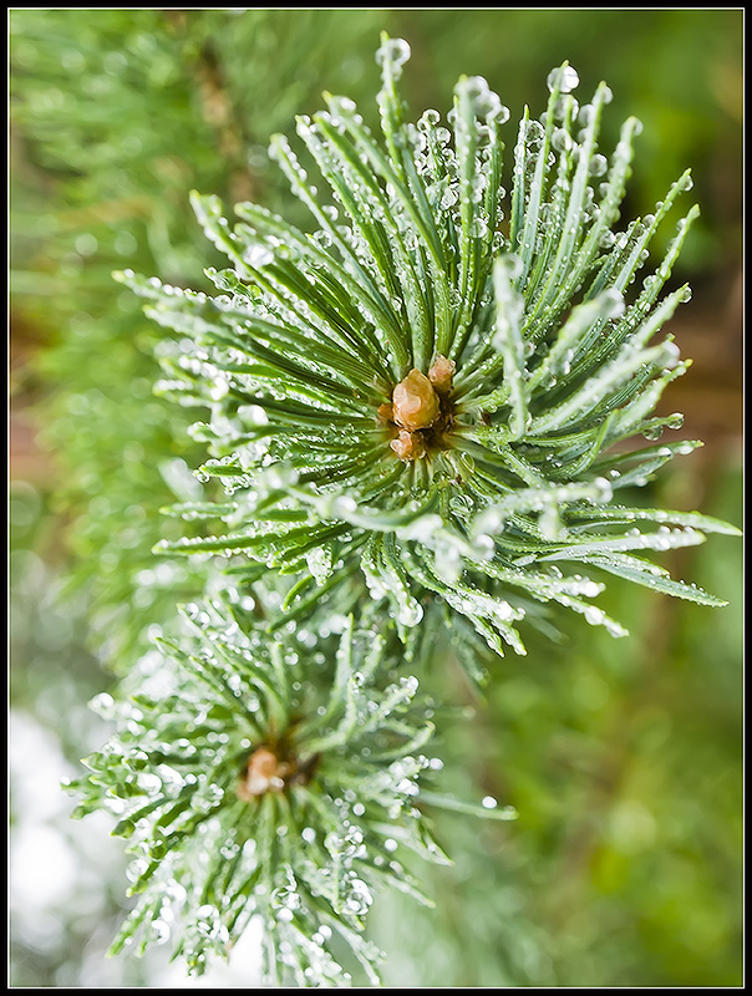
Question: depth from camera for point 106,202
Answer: 23.8 cm from the camera.

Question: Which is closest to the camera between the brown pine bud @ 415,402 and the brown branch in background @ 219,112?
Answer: The brown pine bud is closer to the camera.

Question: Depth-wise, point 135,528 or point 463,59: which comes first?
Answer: The nearer one is point 135,528.

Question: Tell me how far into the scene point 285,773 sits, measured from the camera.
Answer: Depth: 16.9 cm.

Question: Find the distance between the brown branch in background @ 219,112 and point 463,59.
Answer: 7.0 cm or so.

